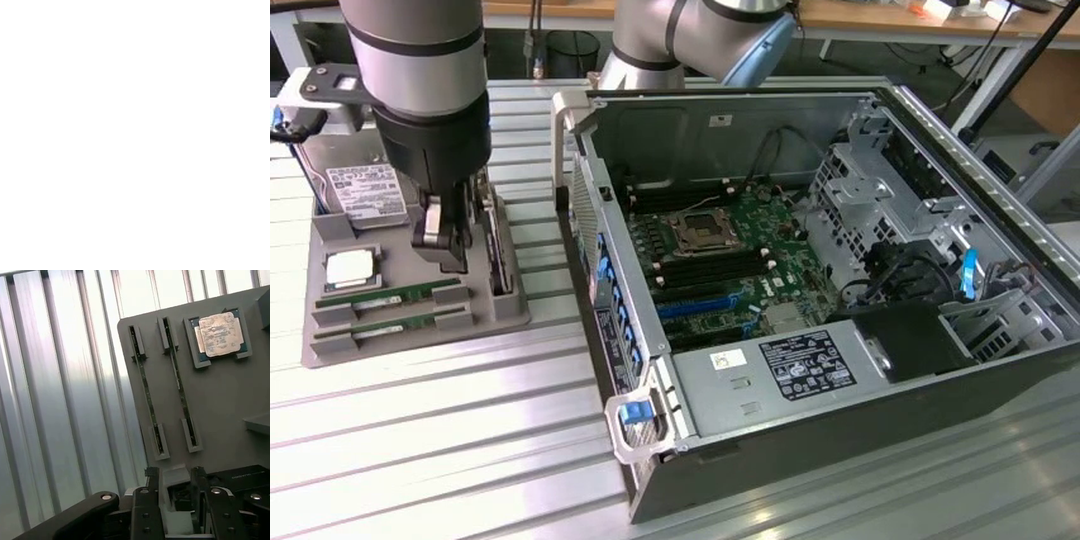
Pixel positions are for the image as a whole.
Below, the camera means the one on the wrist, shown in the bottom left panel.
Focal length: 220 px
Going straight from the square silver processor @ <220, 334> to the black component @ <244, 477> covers six inches.
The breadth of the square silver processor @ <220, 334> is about two inches.
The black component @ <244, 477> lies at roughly eight inches from the camera.
